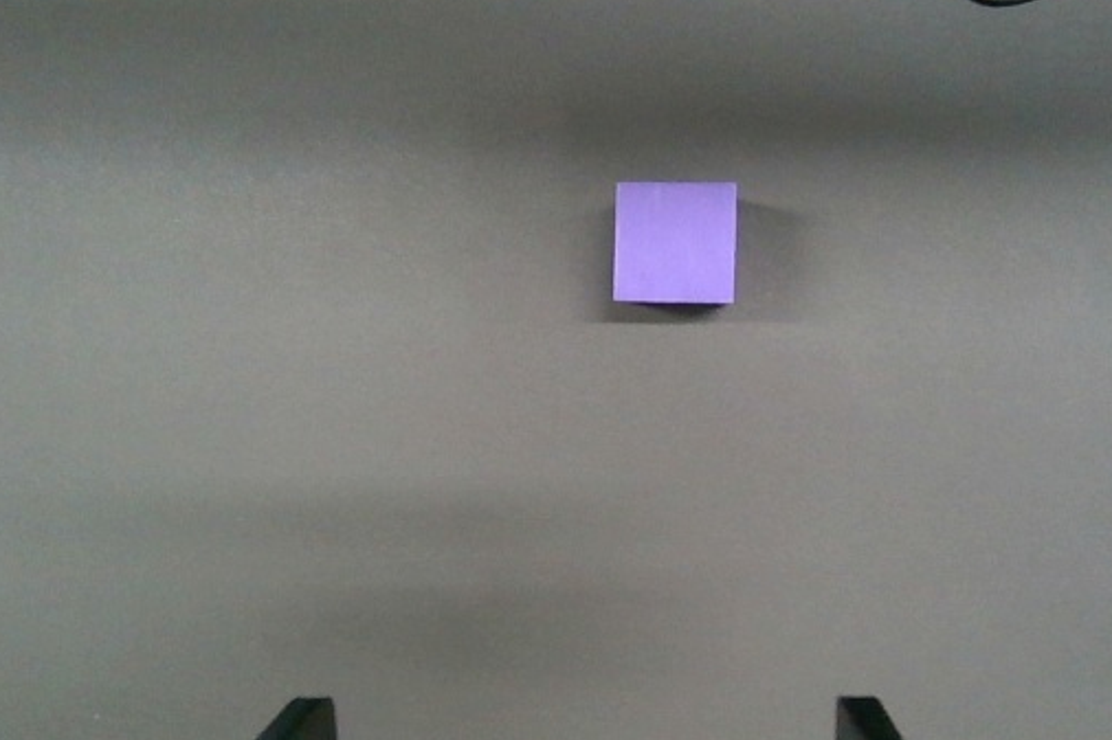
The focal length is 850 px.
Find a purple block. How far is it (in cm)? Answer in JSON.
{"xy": [675, 227], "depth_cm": 43.3}
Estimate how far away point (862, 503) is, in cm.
50.2
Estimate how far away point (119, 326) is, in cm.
52.1
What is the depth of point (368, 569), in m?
0.529
